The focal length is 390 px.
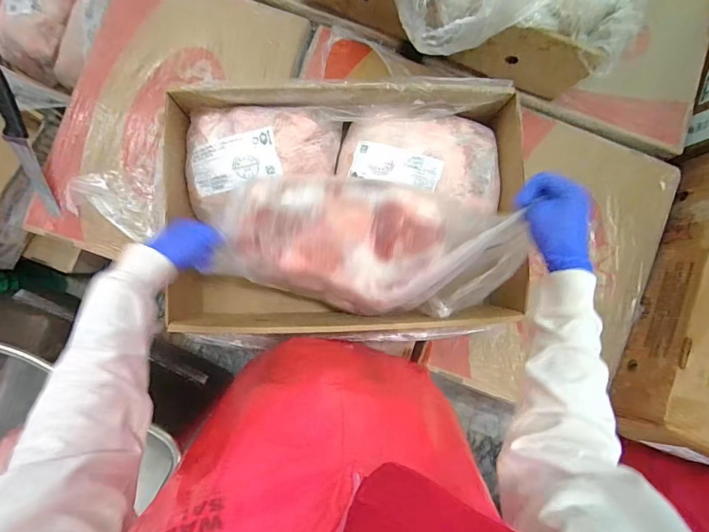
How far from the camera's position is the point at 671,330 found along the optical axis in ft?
2.479

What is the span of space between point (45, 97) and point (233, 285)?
0.658 m

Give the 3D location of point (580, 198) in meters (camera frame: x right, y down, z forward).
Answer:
(0.264, -0.079, 0.462)

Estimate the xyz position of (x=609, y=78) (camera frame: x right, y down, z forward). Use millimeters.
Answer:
(543, -399, 842)

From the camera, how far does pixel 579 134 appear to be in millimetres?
865

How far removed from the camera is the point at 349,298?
626 mm

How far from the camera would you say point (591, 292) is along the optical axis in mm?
448

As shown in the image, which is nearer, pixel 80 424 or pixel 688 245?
pixel 80 424

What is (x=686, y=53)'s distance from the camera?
855 millimetres

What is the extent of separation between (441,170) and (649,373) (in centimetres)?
56.8

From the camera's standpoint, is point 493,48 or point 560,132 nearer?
point 493,48

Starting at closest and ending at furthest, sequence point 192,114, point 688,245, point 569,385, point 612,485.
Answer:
1. point 612,485
2. point 569,385
3. point 192,114
4. point 688,245

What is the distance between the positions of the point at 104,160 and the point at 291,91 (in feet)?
1.449

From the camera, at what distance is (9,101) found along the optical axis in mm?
730

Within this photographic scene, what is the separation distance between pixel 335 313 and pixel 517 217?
0.375m

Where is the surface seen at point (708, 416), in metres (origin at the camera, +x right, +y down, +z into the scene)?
(0.635, 0.270, 0.709)

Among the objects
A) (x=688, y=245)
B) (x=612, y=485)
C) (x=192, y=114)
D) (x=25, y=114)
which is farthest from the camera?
(x=25, y=114)

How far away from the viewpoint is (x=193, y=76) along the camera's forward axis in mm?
816

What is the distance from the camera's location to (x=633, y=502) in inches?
12.52

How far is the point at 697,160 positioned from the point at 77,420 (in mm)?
1255

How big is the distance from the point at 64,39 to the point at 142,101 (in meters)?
0.416

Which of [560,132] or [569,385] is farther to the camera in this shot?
[560,132]

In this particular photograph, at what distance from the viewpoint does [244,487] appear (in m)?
0.238
